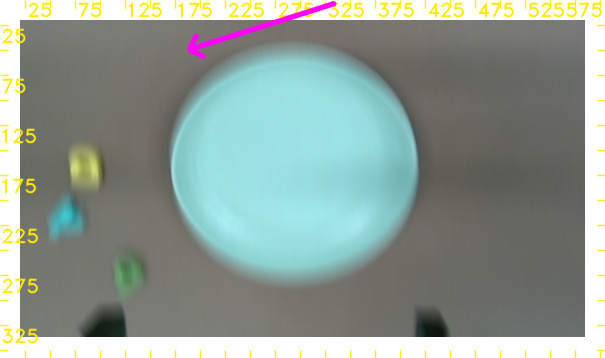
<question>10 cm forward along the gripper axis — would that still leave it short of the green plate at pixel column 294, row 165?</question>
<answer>Yes.</answer>
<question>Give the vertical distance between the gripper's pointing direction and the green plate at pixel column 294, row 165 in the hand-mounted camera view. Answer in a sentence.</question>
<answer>To bring the jaws onto the green plate at pixel column 294, row 165 vertically in the wrist view, the gripper should travel 1.6 cm up.</answer>
